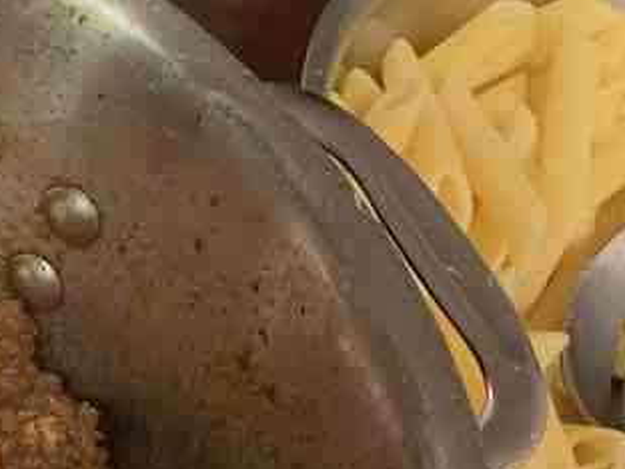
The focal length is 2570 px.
What's the range from the camera to the pan handle seen at column 441, row 275?
Options: 95.5 centimeters | 57.0 centimeters
57.0 centimeters
From where this photo was taken, how far away is point column 47, row 219?
Options: 62.0 centimeters | 123.1 centimeters
62.0 centimeters
Can you tell how far point column 77, row 337 is from the camera?
Options: 62.7 centimeters | 113.1 centimeters
62.7 centimeters
Camera-to-point column 331, row 217 range?
Options: 26.0 centimeters | 5.4 centimeters | 56.7 centimeters | 11.9 centimeters
56.7 centimeters
Can you tell how far point column 155, row 137 is from the camera?
Options: 59.3 centimeters | 27.5 centimeters
59.3 centimeters
Compute the norm of the vector from the pan handle seen at column 441, row 275 to point column 155, row 137.
Options: 7.4 centimeters | 3.1 centimeters | 4.8 centimeters | 11.6 centimeters
7.4 centimeters
